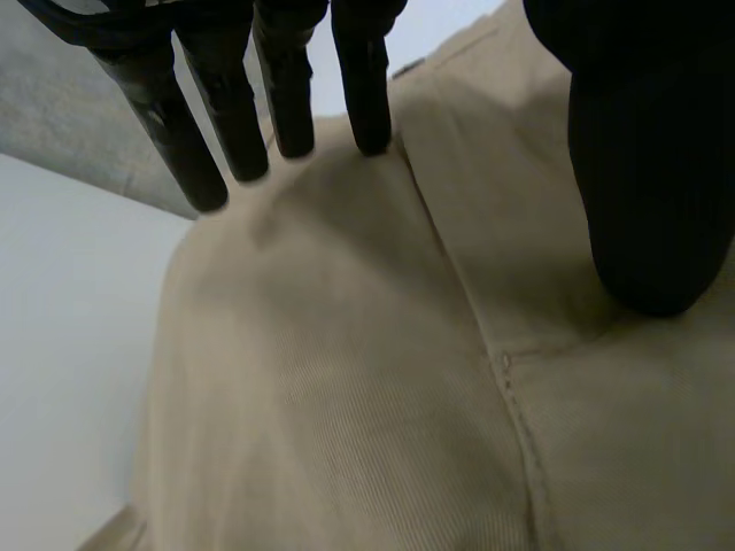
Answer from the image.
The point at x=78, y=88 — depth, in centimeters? 55 centimeters.
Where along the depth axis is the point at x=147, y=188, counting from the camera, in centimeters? 64 centimeters.
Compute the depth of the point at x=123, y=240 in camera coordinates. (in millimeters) 526 millimeters.
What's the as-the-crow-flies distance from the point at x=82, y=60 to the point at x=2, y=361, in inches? 16 inches.
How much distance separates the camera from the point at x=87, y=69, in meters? 0.55 meters.
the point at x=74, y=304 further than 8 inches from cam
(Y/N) Y.
